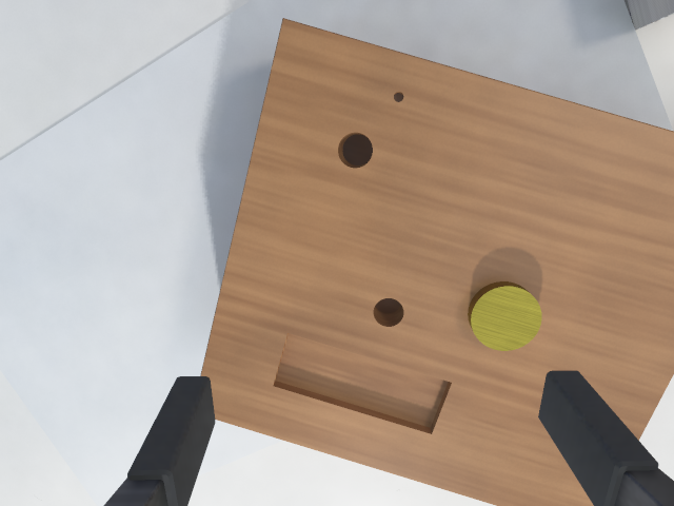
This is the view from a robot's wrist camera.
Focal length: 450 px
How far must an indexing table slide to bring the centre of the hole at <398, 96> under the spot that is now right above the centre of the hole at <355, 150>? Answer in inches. Approximately 1.1 inches.
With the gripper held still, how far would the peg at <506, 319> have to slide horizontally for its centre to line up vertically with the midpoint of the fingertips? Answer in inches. Approximately 2.3 inches.
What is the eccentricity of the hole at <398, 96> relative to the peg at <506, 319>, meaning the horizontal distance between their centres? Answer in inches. Approximately 4.1 inches.
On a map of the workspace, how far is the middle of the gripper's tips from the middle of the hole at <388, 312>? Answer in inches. Approximately 0.9 inches.
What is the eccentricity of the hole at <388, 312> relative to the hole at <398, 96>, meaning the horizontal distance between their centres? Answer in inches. Approximately 3.7 inches.
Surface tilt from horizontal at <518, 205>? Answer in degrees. Approximately 0°.
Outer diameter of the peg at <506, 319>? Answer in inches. Approximately 1.2 inches.
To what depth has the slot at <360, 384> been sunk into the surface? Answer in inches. Approximately 0.2 inches.
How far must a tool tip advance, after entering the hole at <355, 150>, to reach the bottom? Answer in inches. Approximately 1.0 inches.
